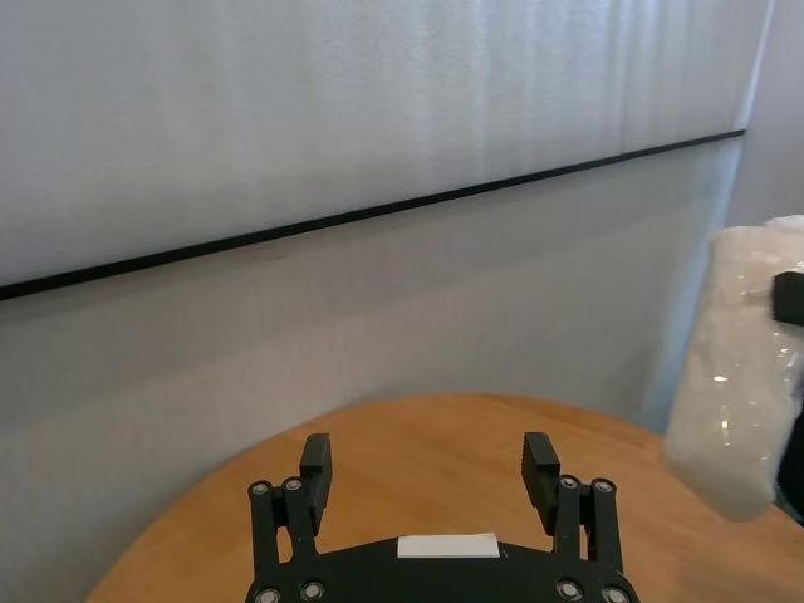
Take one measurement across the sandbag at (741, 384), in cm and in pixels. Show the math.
Real span ~ 13.0 cm
Opposite edges: (711, 506), (783, 217)
Span in the image = sqrt((783 - 711)**2 + (506 - 217)**2) = 298 px
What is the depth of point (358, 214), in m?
0.543
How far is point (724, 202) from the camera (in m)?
1.105
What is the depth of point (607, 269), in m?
0.907
